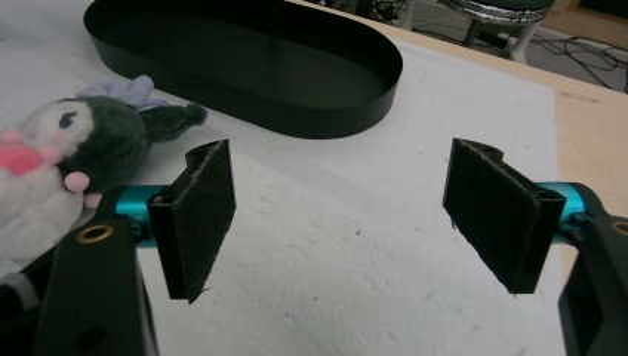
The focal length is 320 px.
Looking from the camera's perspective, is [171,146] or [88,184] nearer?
[88,184]

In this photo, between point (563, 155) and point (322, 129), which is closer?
point (322, 129)

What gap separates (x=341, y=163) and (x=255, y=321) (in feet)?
0.398

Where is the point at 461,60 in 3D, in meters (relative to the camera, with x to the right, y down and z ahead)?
(0.164, -0.131, 0.354)

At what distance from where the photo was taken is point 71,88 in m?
0.263

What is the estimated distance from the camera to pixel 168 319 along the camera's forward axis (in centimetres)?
15.7

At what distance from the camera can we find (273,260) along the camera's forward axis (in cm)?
18.2

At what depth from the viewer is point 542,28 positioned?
6.775 feet

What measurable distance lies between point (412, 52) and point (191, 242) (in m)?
0.342

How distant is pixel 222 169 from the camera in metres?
0.106

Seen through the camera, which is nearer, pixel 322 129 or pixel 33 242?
pixel 33 242

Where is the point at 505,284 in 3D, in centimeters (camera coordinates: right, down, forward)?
(5.0, 2.7, 8.2)

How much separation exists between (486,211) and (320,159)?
154mm

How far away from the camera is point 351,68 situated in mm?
315

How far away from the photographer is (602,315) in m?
0.059

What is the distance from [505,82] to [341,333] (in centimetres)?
30.8

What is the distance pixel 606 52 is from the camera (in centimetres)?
191.1
